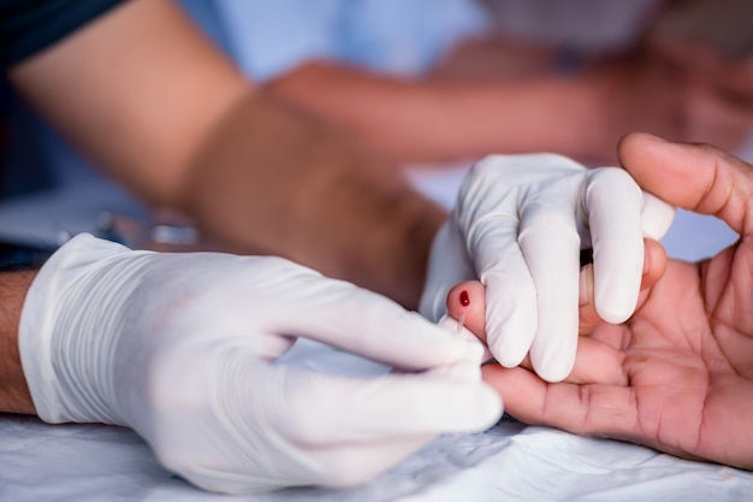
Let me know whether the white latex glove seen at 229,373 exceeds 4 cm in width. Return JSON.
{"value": true}

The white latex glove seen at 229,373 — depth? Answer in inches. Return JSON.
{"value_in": 20.4}

